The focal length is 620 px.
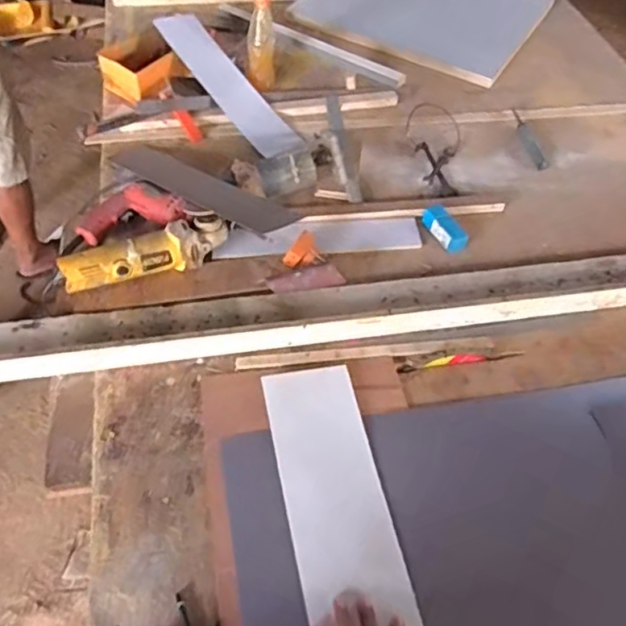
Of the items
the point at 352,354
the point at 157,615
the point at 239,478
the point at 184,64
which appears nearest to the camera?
the point at 157,615

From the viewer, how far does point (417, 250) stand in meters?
1.05

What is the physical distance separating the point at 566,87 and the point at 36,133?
1.94 m

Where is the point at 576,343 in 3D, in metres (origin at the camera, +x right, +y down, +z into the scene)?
(0.400, 0.046, 0.963)

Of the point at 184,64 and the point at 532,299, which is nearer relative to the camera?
the point at 532,299

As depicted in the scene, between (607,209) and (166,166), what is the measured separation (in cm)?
83.5

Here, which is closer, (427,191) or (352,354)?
(352,354)

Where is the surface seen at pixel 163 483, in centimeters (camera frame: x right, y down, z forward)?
(-19.4, 22.0, 78.9)

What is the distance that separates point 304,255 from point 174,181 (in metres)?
0.35

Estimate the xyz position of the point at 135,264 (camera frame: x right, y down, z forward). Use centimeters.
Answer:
(-27.5, -7.5, 93.9)

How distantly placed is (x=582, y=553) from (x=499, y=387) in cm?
24.3

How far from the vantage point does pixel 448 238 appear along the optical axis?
1.06 metres

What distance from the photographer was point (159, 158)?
1.19 meters

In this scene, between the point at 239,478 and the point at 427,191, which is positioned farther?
the point at 427,191

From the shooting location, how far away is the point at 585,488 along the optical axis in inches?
35.14

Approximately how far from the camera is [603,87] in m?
1.40

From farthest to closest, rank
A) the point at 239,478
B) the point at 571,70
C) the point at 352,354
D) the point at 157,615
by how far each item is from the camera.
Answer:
the point at 571,70
the point at 352,354
the point at 239,478
the point at 157,615

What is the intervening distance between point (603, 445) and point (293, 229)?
0.57 m

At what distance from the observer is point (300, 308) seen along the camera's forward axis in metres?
0.95

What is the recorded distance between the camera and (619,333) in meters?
0.98

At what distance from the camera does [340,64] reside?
138.3 cm

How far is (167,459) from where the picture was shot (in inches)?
31.76

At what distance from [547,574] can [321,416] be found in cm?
38.3
